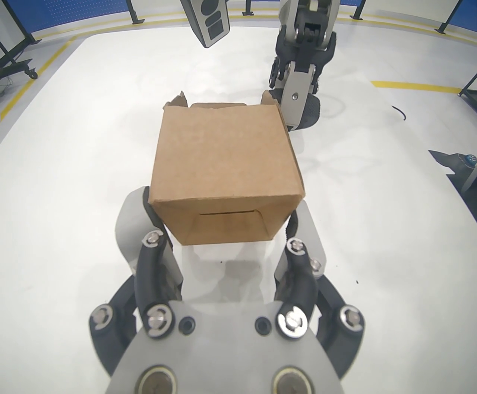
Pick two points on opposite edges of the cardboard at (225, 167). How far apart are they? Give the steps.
True size ≈ 7.8 cm
Edge pixels: (153, 168), (298, 167)
Size in pixels = √((298 − 153)² + (168 − 167)²) = 145 px
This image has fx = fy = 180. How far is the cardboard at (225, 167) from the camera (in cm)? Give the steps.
Depth = focal length × true size / size in pixels = 180 × 7.8 / 145 = 9.7 cm
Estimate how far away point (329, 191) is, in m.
0.186
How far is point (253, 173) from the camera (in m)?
0.094
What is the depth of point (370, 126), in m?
0.243
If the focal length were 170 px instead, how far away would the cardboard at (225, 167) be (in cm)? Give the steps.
Depth = focal length × true size / size in pixels = 170 × 7.8 / 145 = 9.1 cm
